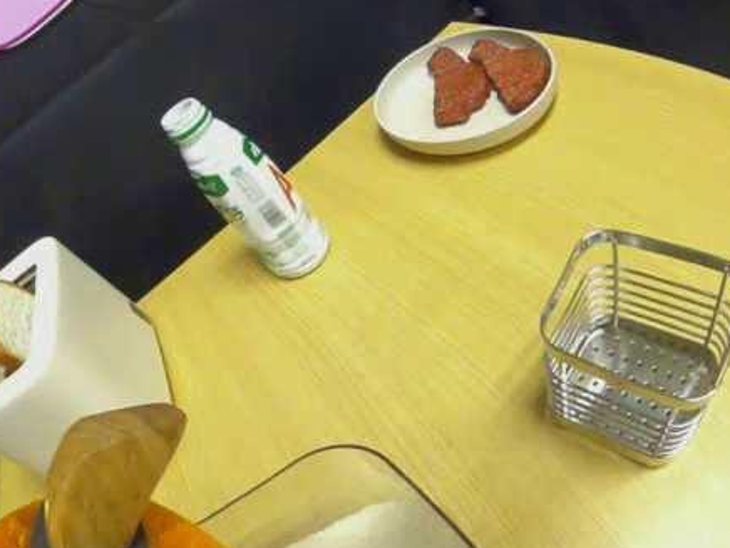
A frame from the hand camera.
Can you measure pixel 528,228 to pixel 51,510 (mm)? -> About 389 millimetres.
Say how much deeper pixel 22,320 sits than pixel 51,510. (in mm) -> About 246 millimetres.
Give me the range from the camera to pixel 126,34. (in mm) -> About 537 millimetres.
Is pixel 528,228 or is pixel 370,530 the farther one from the camera? -> Pixel 528,228.
distance from camera to pixel 484,203 (mm)? -> About 455 millimetres.
So how far away from us is pixel 195,248 in this picture (mm)? -> About 697 millimetres.
how far apart pixel 126,34 and pixel 195,248
(in mm) -> About 333 millimetres.
